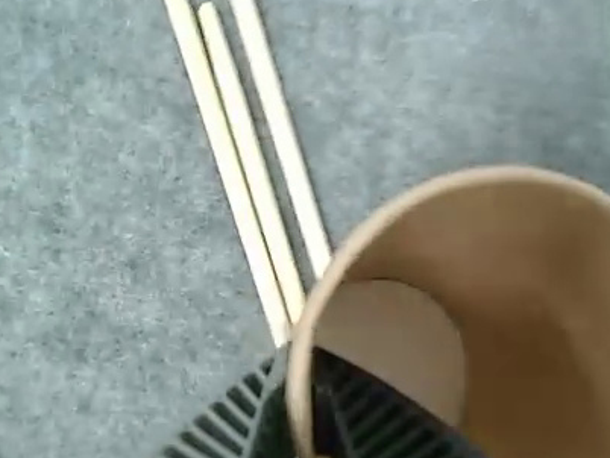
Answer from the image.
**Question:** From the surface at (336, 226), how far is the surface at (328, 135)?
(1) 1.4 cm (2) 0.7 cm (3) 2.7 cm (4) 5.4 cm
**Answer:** (3) 2.7 cm

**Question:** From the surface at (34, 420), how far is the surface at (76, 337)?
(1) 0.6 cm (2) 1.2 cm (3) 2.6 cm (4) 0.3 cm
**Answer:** (3) 2.6 cm

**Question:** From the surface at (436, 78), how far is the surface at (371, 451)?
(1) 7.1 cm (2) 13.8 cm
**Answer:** (2) 13.8 cm

